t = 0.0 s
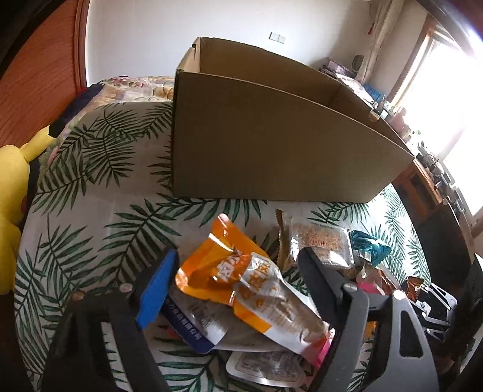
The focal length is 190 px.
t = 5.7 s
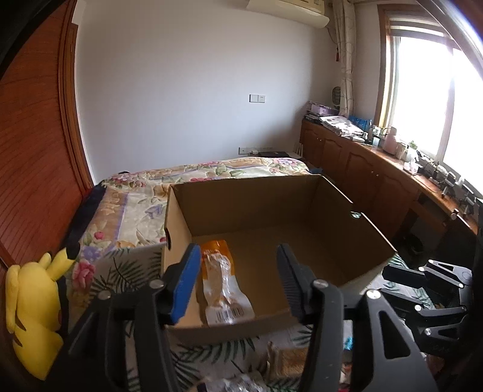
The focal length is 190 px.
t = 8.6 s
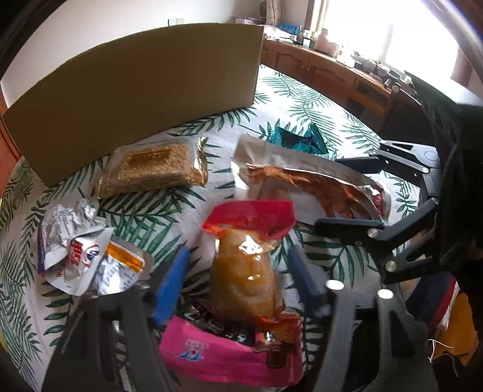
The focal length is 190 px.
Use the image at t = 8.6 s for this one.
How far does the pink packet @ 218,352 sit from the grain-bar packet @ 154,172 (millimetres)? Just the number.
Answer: 136
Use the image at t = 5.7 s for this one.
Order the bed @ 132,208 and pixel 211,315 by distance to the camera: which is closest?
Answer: pixel 211,315
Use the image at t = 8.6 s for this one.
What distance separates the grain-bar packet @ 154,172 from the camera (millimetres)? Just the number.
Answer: 140
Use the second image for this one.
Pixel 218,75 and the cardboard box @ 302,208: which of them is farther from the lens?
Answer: pixel 218,75
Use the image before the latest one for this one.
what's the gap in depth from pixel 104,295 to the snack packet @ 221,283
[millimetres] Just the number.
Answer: 209
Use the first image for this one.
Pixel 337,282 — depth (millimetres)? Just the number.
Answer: 73
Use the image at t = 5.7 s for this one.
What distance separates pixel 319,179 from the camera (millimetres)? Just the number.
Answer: 375
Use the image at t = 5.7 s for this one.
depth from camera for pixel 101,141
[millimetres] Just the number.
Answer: 1524
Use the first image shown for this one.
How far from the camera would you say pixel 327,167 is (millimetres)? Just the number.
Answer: 168
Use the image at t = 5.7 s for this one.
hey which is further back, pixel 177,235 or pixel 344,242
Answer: pixel 344,242
